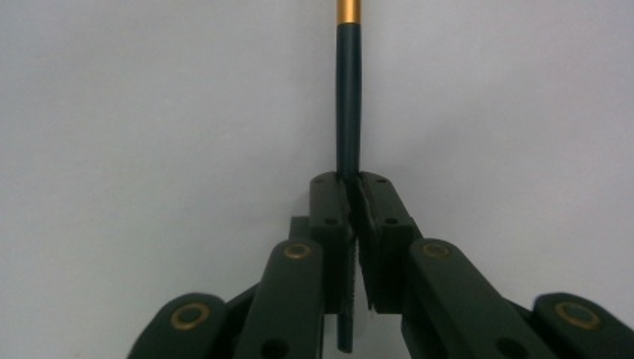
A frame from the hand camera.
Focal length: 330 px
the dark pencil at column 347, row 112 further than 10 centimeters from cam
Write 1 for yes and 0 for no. 0
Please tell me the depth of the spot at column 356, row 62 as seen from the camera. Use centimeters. 8.4 centimeters
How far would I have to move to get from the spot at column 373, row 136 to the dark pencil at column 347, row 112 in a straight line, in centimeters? 3.8 centimeters
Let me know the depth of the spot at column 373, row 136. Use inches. 4.8 inches
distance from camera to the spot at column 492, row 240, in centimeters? 12.9 centimeters
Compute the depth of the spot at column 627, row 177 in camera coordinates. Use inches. 5.3 inches
